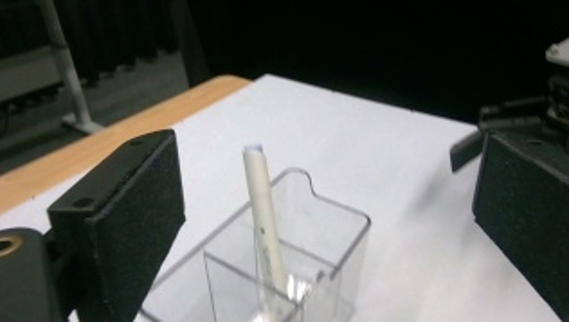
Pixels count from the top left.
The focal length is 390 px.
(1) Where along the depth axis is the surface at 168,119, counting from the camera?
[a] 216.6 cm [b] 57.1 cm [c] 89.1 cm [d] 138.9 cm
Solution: [b]
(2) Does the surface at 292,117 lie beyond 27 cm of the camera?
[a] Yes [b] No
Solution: [a]
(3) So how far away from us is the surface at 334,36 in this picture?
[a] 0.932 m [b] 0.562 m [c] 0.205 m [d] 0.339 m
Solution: [a]
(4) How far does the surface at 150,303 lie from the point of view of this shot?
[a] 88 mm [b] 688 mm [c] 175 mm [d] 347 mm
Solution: [c]
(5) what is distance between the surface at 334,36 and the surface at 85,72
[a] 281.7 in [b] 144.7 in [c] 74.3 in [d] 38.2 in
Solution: [c]
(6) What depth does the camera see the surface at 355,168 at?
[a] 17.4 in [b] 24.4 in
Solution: [a]
